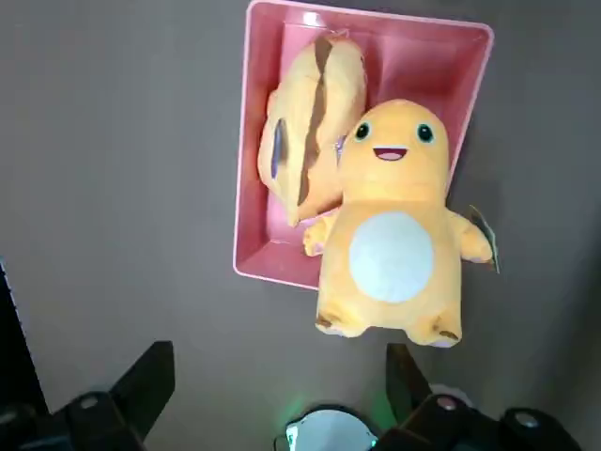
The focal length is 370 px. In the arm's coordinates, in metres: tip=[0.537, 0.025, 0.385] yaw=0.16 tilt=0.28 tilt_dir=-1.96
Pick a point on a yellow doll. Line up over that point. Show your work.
Yellow doll: at (392, 243)
Where the gripper would land: (335, 187)
Offset right in the picture: about 0.060 m
Offset up in the picture: about -0.028 m
Picture right, in the arm's axes = (cos(yaw), sin(yaw)) = (cos(0.16), sin(0.16)) = (0.987, 0.159)
Picture up, in the arm's axes = (-sin(yaw), cos(yaw)) = (-0.159, 0.987)
Move = offset right * picture right + offset up * picture up = 0.060 * (0.987, 0.159) + (-0.028) * (-0.159, 0.987) = (0.064, -0.018) m
Target = tip + move = (0.537, 0.025) + (0.064, -0.018) = (0.601, 0.007) m
Distance to move = sqrt(0.064^2 + (-0.018)^2) = 0.066 m
Lined up before the move (within 0.02 m)? 0.066 >= 0.02, so no
